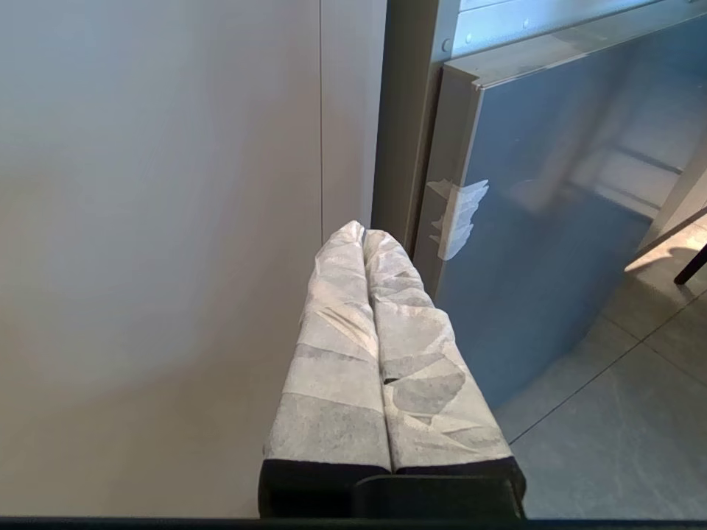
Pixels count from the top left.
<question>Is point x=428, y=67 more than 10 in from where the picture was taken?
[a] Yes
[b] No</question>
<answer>a</answer>
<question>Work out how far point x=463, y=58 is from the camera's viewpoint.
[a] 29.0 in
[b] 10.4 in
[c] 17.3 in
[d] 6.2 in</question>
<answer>c</answer>
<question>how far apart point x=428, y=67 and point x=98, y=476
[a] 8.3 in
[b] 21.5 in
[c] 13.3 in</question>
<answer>b</answer>
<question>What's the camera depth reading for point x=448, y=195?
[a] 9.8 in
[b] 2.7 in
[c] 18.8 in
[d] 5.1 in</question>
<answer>c</answer>
